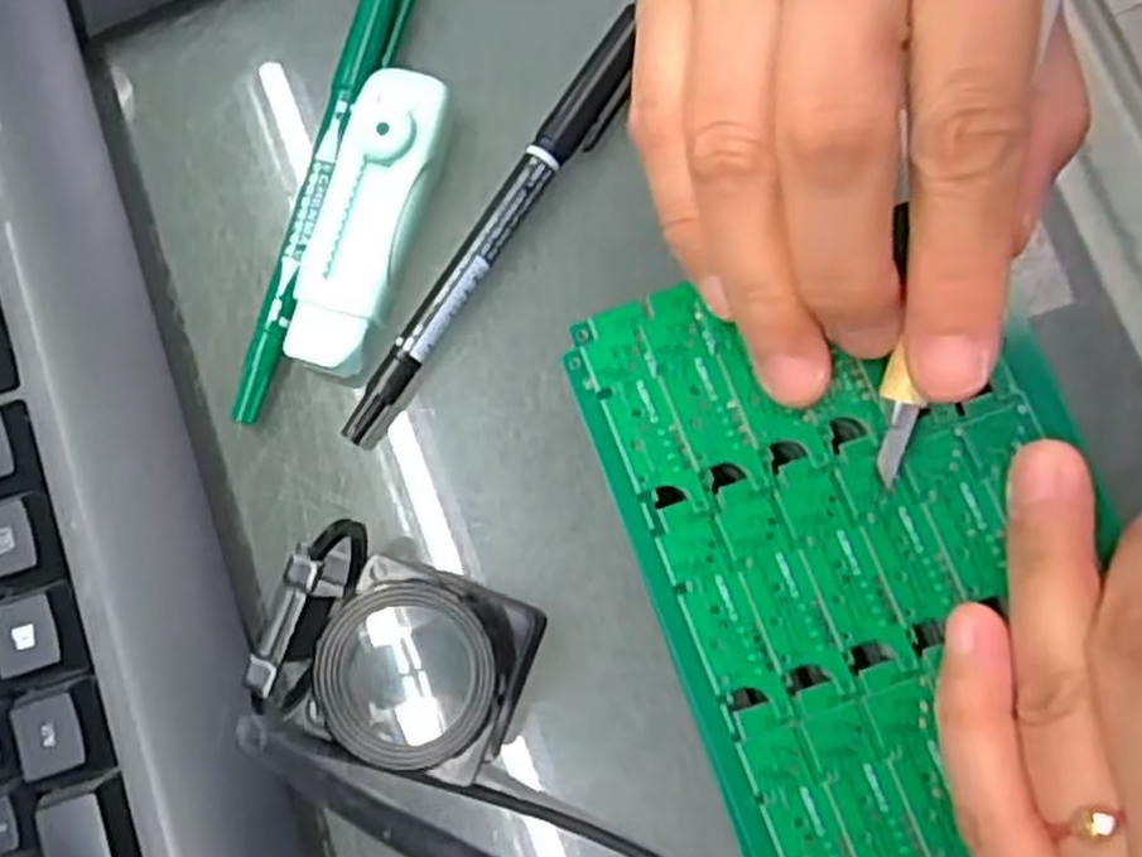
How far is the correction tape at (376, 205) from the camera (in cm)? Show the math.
Edge pixels: (418, 71), (319, 372)
Physical size ≈ 8.4 cm
Size in the image = √((418 - 319)² + (372 - 71)²) = 317 px
Focal length ≈ 960 px
Depth = focal length × physical size / size in the image = 960 × 8.4 / 317 = 25.4 cm
